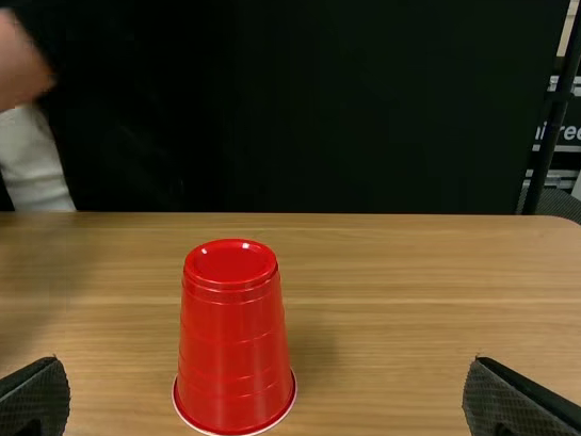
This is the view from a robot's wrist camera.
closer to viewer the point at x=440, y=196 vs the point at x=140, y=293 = the point at x=140, y=293
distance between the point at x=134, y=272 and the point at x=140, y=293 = 0.05m
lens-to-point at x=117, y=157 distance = 0.63m
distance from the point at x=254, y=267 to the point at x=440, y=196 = 0.81m
